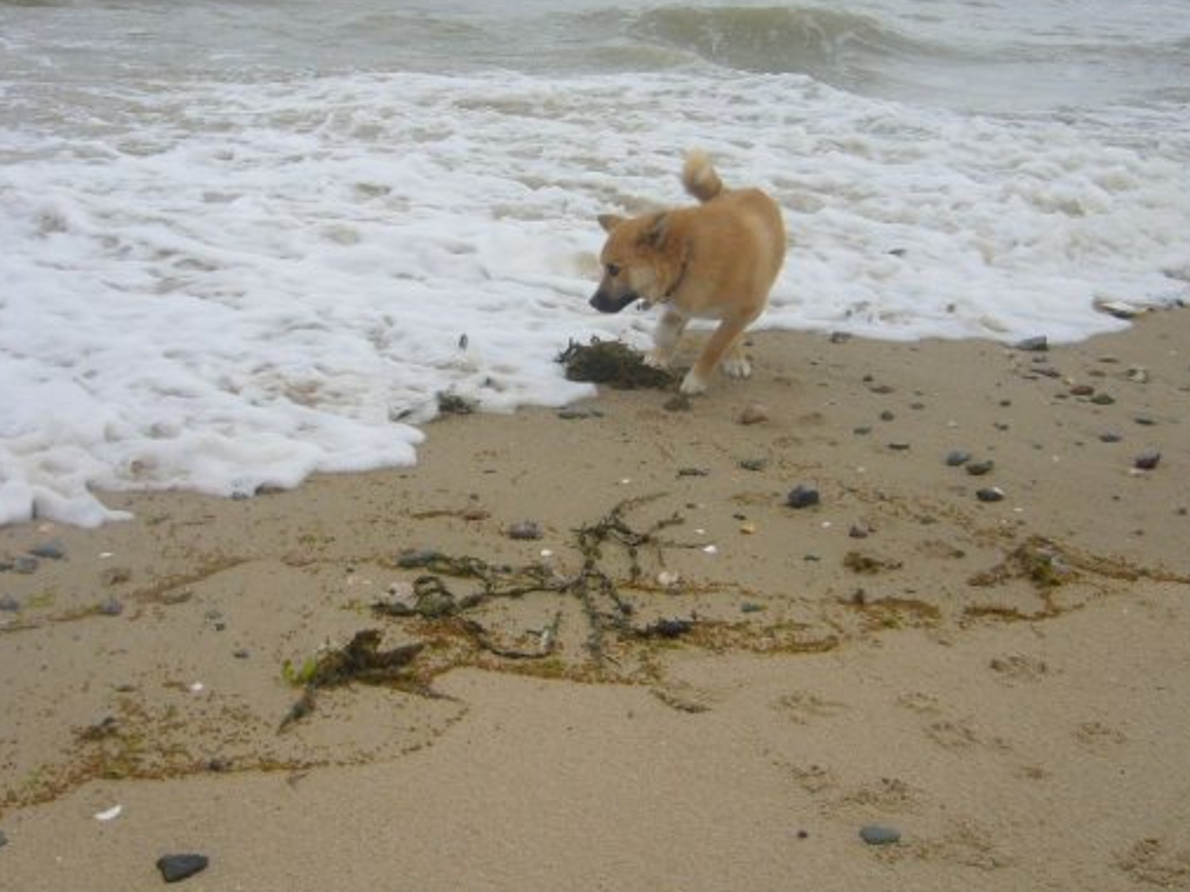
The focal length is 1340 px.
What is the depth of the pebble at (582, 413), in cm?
538.7
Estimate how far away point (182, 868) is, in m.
2.70
